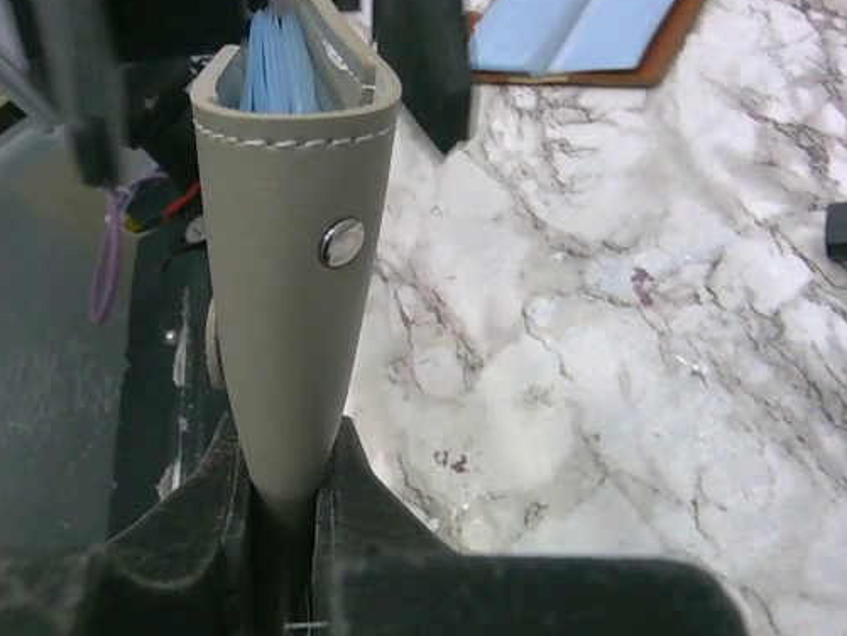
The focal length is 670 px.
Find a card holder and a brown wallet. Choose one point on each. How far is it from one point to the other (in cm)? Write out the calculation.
Card holder: at (288, 273), depth ≈ 8.0 cm
Brown wallet: at (592, 19), depth ≈ 44.0 cm
Gap across the image ≈ 27.8 cm
Depth gap = 44.0 - 8.0 = 36.0 cm
Straight-line distance = √(gap across the image² + depth gap²) = √(27.8² + 36.0²) = 45.5 cm
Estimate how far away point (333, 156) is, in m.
0.072
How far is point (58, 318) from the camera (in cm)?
61.7
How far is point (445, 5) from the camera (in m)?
0.139
